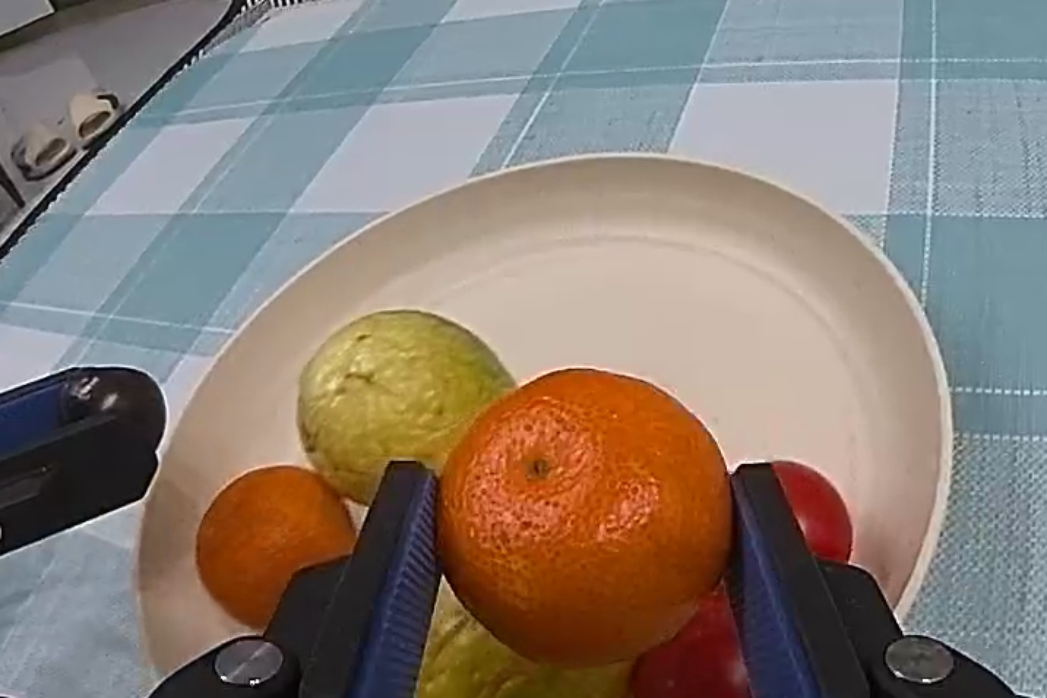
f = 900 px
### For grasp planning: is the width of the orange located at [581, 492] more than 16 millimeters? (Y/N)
Y

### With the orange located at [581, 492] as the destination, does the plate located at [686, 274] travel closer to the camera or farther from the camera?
closer

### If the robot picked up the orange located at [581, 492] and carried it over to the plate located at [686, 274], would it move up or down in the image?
up

